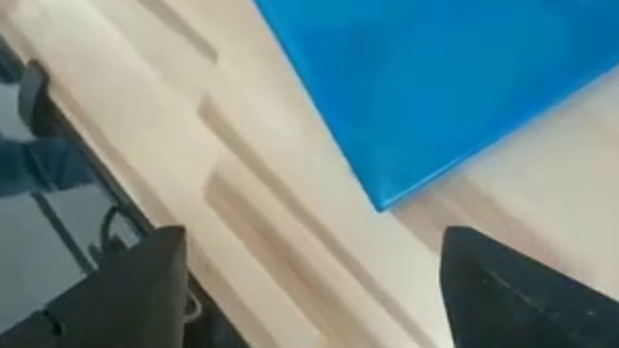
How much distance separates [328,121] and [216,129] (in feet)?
0.303

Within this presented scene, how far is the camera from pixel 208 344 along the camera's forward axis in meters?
0.419

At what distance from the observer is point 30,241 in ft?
8.413

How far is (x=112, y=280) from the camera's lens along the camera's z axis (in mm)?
82

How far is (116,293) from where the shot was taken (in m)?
0.078

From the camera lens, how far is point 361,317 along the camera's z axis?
33.8 cm

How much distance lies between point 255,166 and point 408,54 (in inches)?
4.66

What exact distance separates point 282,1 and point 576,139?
0.147 meters

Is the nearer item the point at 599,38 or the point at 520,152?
the point at 599,38

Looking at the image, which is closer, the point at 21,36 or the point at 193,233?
the point at 193,233

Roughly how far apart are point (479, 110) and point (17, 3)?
1.309 ft

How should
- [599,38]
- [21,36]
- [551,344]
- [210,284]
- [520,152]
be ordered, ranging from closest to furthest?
[551,344]
[599,38]
[520,152]
[210,284]
[21,36]

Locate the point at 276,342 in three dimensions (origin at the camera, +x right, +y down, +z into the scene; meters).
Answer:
(-0.020, 0.095, 0.385)

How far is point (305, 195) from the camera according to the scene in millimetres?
346

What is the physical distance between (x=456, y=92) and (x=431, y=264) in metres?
0.080

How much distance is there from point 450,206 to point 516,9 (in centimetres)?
8.7

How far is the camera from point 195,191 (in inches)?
15.93

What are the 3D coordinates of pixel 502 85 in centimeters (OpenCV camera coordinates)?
(7.2, -3.3, 25.8)

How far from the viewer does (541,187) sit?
0.863 ft

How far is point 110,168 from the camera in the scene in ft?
1.526

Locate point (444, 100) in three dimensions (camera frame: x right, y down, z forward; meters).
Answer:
(0.053, -0.030, 0.275)

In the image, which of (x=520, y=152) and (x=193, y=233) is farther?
(x=193, y=233)

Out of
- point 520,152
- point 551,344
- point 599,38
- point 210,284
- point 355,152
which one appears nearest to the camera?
point 551,344
